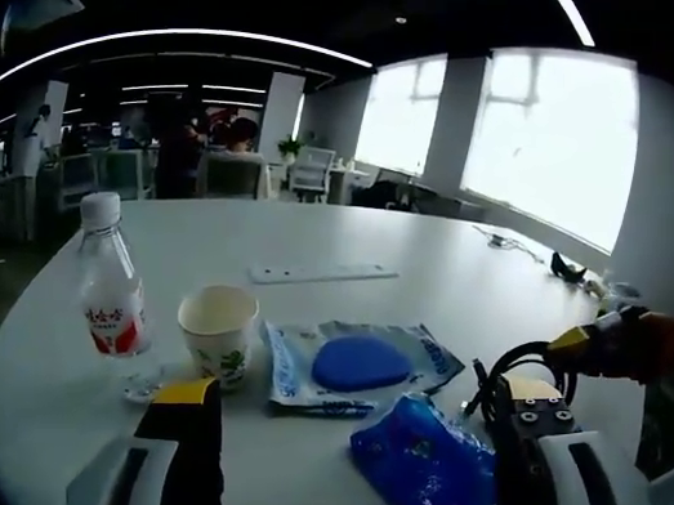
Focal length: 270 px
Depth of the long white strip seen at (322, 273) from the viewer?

Maybe 485 millimeters.

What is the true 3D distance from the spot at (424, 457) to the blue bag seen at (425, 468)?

I get 9 millimeters.

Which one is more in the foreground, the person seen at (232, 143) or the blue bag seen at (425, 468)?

The blue bag is closer.

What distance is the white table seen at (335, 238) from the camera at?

Looks like 682 millimeters.

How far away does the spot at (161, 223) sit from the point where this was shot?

584 millimeters from the camera.

